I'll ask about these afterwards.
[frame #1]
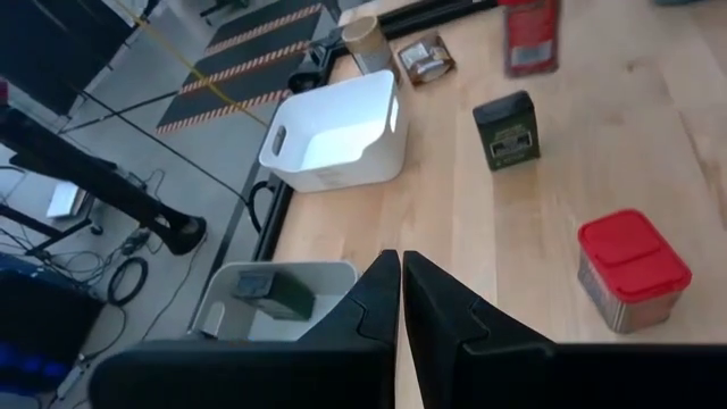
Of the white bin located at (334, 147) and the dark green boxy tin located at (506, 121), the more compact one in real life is the dark green boxy tin.
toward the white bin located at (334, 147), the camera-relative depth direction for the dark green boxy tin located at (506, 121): farther
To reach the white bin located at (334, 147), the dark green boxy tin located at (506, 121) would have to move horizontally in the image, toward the left.
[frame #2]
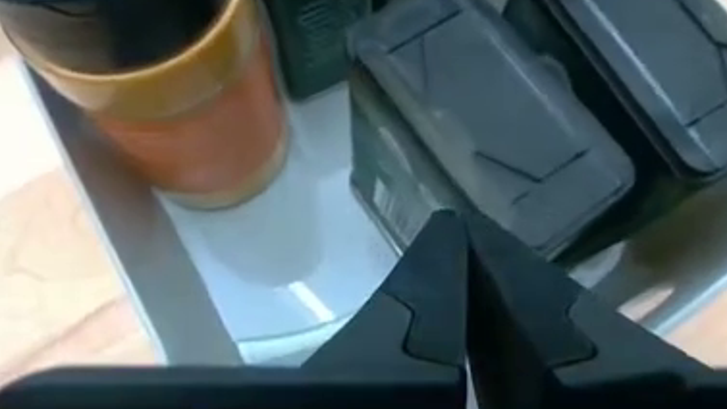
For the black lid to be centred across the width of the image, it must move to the left.
